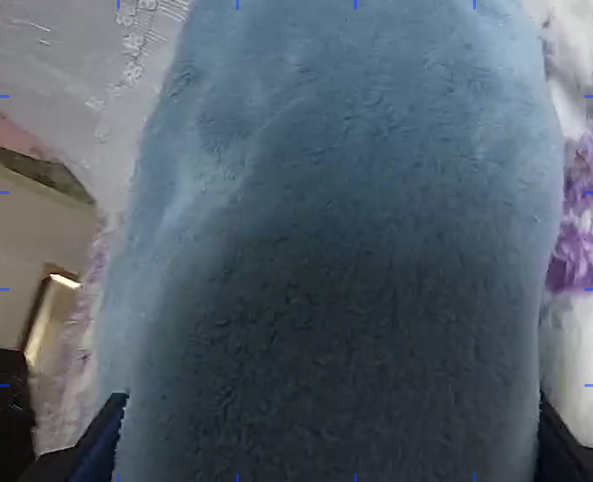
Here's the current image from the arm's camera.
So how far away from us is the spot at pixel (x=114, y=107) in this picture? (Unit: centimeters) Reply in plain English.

The spot at pixel (x=114, y=107) sits about 86.9 centimetres away.

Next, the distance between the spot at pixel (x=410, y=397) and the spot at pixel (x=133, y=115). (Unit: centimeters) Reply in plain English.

Straight line: 87.5 centimetres.

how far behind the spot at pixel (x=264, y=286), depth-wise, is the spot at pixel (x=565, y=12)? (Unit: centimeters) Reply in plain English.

It's 5.6 centimetres deeper.

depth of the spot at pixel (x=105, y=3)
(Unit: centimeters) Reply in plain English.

It's 69.9 centimetres away.

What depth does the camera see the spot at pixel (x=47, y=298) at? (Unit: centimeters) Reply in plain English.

It's 160.7 centimetres away.

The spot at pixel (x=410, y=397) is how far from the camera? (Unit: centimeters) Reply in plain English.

I'd estimate 7.8 centimetres.

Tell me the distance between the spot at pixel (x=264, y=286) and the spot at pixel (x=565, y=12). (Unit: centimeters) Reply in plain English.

Best guess: 13.1 centimetres.

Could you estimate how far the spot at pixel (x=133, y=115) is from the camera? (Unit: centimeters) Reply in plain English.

86.5 centimetres.

